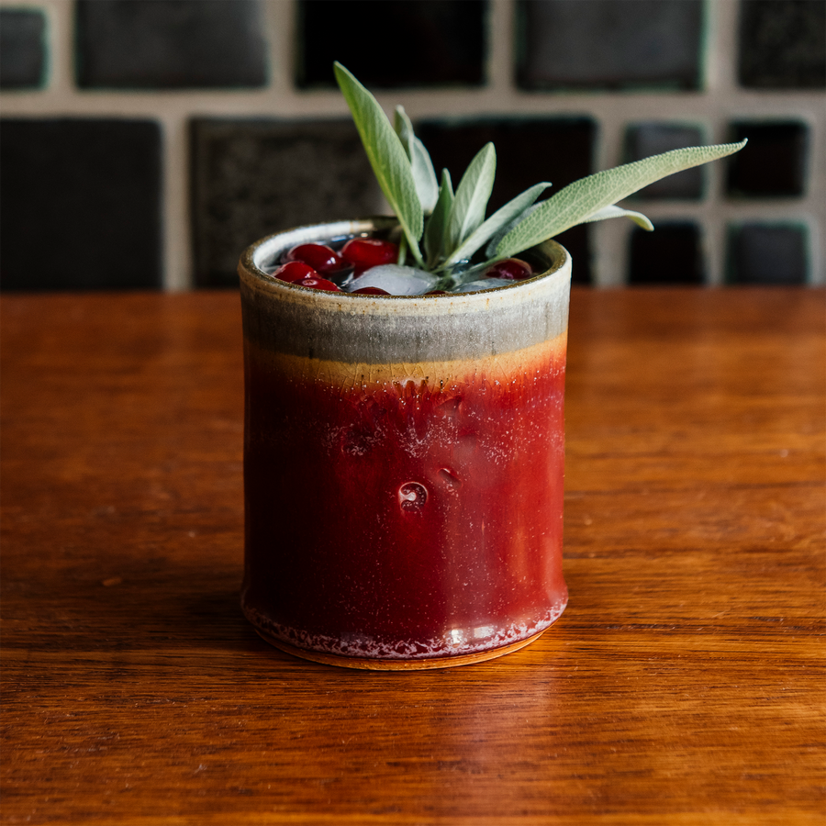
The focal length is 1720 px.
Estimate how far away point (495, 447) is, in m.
0.430
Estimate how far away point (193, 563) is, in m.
0.505
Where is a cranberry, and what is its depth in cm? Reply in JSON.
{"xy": [318, 257], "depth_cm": 45.4}
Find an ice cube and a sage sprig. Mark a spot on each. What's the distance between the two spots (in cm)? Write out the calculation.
Ice cube: at (395, 280), depth ~ 44.0 cm
Sage sprig: at (466, 208), depth ~ 45.6 cm
Gap across the image ~ 2.8 cm
Depth gap = 45.6 - 44.0 = 1.6 cm
Distance = sqrt(gap across the image**2 + depth gap**2) = sqrt(2.8**2 + 1.6**2) = 3.2 cm
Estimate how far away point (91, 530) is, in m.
0.530
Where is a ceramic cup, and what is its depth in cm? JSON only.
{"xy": [404, 464], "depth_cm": 42.3}
